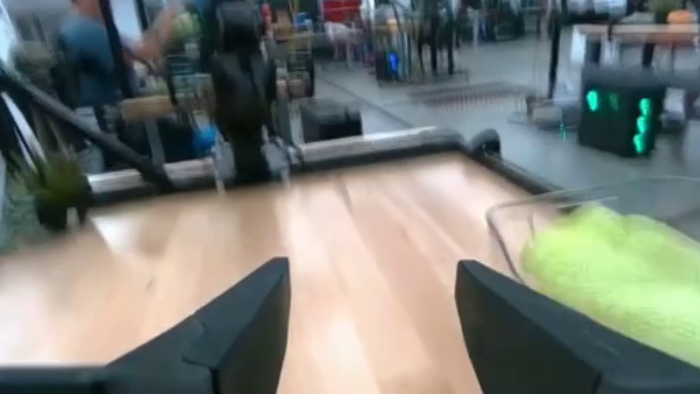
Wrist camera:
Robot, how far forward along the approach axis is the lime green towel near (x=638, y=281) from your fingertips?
98 mm

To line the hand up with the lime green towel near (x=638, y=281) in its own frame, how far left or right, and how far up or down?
141 mm to the right, then 53 mm down

